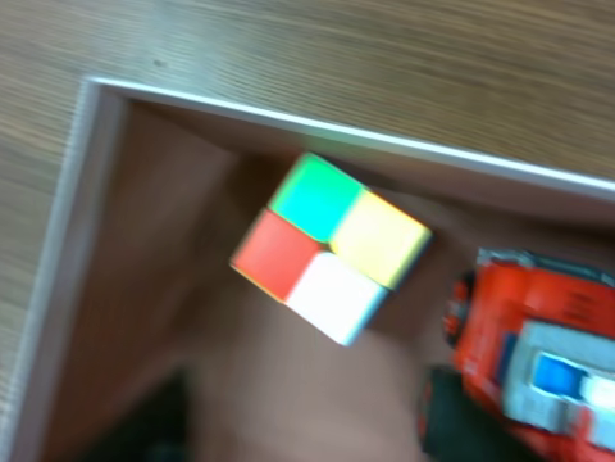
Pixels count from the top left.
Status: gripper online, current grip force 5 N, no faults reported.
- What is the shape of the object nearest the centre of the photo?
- A cube
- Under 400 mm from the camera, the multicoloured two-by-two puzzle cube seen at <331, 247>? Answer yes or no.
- Yes
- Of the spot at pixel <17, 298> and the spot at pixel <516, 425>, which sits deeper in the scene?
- The spot at pixel <17, 298>
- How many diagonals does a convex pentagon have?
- A convex pentagon has five diagonals.
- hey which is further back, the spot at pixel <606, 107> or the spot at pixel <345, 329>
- The spot at pixel <606, 107>
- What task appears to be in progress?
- Picking up or placing toys in a box
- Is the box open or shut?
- Open
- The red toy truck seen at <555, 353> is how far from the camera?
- 117 mm
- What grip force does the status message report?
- The reported grip force is 5 N.
